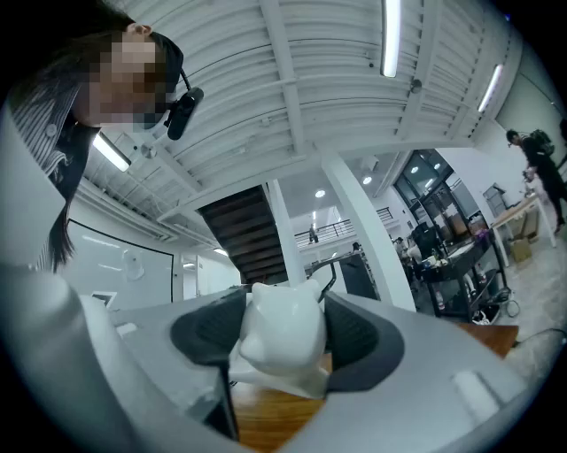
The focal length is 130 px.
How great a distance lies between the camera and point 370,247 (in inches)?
44.35

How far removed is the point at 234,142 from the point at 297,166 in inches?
36.35

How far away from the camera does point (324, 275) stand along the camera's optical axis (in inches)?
60.99

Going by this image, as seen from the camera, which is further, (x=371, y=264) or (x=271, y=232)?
(x=271, y=232)

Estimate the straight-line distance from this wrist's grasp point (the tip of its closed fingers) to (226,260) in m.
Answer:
5.074

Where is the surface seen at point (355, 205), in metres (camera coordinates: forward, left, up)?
(1.283, -0.745, 0.233)

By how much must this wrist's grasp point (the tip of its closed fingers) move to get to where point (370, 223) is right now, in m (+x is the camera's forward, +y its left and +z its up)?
(1.067, -0.854, 0.099)

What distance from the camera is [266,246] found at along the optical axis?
9.238 ft

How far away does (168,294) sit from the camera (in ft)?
3.698

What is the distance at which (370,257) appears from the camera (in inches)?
45.85

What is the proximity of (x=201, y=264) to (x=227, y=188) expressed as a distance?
2486 mm

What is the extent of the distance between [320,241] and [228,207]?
570.0cm

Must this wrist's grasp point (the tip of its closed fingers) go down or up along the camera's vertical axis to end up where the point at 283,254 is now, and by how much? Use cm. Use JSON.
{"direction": "down", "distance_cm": 24.7}

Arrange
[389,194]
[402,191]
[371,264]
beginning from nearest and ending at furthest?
1. [371,264]
2. [402,191]
3. [389,194]

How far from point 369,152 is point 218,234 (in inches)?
123.99

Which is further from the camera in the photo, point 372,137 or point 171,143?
point 372,137

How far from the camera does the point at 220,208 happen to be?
2.276 meters

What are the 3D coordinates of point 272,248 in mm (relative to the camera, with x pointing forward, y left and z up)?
(2946, 253, -447)

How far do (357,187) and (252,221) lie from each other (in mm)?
1899

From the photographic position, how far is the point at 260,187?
2211 mm

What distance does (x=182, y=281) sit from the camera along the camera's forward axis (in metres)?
2.712

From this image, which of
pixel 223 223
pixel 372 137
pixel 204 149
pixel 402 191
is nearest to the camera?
pixel 204 149

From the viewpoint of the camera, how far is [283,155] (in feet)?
5.928

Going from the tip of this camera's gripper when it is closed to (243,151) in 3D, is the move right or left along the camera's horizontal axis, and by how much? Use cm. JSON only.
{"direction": "left", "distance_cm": 53.9}

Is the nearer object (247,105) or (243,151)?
(247,105)

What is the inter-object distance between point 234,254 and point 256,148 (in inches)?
85.54

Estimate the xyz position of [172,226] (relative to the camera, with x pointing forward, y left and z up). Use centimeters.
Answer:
(229.1, 229.2, 4.3)
